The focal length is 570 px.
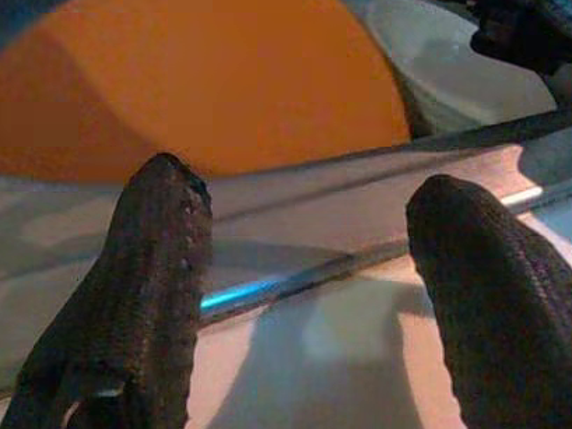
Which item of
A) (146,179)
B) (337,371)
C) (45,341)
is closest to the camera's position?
(45,341)

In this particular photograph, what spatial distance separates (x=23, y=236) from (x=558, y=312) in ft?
0.303

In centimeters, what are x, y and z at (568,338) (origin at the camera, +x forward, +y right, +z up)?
(6.5, 3.1, -1.4)

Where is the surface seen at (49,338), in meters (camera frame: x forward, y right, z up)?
(0.065, -0.027, -0.014)

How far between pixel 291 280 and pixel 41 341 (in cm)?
5.9

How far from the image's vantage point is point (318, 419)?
0.105 metres

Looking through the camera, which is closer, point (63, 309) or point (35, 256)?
point (63, 309)

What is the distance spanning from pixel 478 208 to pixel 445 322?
0.018 metres

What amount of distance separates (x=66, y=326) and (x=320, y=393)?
5.7 centimetres

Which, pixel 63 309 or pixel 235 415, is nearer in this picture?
pixel 63 309

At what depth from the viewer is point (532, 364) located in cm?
6.7

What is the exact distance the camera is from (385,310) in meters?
0.118

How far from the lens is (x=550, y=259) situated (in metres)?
0.074

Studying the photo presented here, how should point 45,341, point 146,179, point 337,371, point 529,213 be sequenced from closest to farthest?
1. point 45,341
2. point 146,179
3. point 337,371
4. point 529,213

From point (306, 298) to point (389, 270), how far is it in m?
0.019

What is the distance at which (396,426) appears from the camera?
10.6 cm

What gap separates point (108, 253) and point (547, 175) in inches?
4.32

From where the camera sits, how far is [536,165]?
0.140 metres

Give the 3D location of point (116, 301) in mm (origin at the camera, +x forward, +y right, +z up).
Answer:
(66, -20, -10)

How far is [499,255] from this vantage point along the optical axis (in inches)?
2.99

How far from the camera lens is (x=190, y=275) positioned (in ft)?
0.266

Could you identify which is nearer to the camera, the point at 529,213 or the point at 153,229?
the point at 153,229

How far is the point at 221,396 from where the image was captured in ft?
0.341
